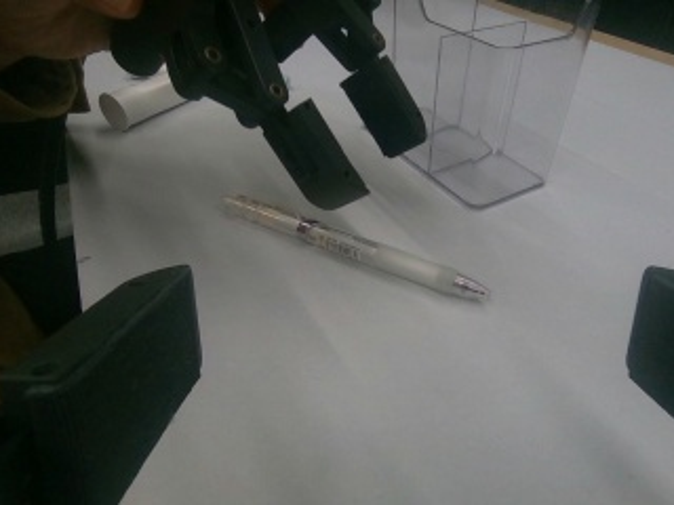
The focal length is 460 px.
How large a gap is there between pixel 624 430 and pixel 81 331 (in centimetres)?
16.8

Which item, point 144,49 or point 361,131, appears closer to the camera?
point 144,49

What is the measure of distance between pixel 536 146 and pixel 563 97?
0.027m

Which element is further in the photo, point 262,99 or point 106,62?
point 106,62

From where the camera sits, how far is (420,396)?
0.166 m

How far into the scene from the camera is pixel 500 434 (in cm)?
15.3

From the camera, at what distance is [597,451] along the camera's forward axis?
5.79 inches

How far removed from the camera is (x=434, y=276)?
0.672 feet

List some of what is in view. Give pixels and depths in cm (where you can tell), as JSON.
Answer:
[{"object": "clear pen", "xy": [357, 249]}, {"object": "clear box", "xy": [489, 95]}, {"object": "white table", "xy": [548, 211], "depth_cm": 24.8}]

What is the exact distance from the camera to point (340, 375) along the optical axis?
174 mm

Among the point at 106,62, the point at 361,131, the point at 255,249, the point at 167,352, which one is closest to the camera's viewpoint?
the point at 167,352

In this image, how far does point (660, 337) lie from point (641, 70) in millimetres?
435

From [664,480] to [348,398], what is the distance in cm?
10.5

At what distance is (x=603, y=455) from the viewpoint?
0.478ft

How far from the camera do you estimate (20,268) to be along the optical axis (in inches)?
13.94

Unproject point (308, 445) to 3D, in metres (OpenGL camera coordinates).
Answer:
(-0.009, -0.065, -0.155)

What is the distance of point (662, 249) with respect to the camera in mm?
222

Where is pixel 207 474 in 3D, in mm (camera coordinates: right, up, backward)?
(-41, -71, -149)
